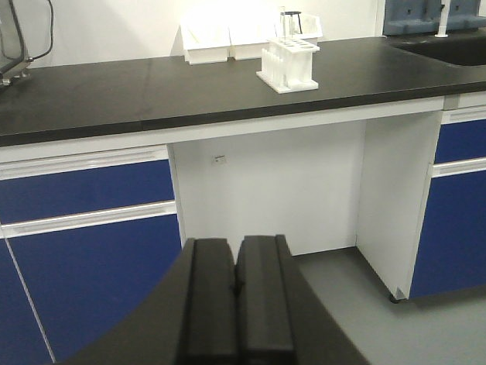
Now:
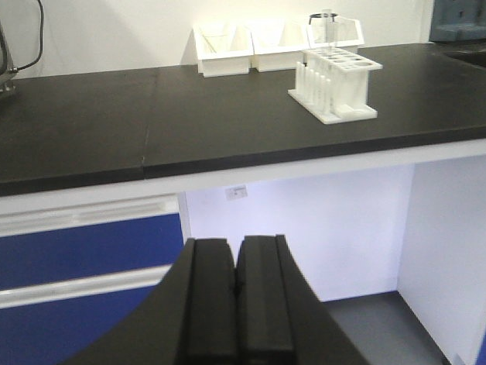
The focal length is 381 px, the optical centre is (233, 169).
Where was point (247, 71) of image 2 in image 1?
[225, 59]
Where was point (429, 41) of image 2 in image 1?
[383, 35]
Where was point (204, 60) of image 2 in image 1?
[189, 50]
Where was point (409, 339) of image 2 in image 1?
[365, 283]
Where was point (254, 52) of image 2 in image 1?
[231, 43]
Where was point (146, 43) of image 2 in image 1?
[141, 37]
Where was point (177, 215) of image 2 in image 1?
[167, 161]
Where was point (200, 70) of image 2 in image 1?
[186, 59]
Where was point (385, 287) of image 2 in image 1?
[346, 243]
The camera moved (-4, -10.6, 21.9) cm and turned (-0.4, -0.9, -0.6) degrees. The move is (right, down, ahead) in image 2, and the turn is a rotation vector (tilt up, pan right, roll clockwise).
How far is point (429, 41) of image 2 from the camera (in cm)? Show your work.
Same point in image 1: (383, 35)
Lens distortion: small
Without the rotation = (383, 35) rotated by (0.4, 0.9, 0.6) degrees = (392, 33)
Shift in x = 392 − 429 = -37 px
Pixels from centre = 392 − 233 = 159 px
Depth = (focal length × move right − pixels from centre × move ahead) ÷ shift = (381 × (-4) − 159 × 21.9) ÷ (-37) = (-1524 − 3482.1) ÷ (-37) = -5006.1 ÷ (-37) = 135.3 cm
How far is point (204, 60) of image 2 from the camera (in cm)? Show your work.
Same point in image 1: (189, 50)
Lens distortion: small
Without the rotation = (189, 50) rotated by (0.4, 0.9, 0.6) degrees = (196, 47)
Shift in y = 47 − 60 = -13 px
Pixels from centre = 47 − 169 = -122 px
Depth = (focal length × move down − pixels from centre × move ahead) ÷ shift = (381 × (-10.6) − (-122) × 21.9) ÷ (-13) = (-4038.6 − (-2671.8)) ÷ (-13) = -1366.8 ÷ (-13) = 105.1 cm
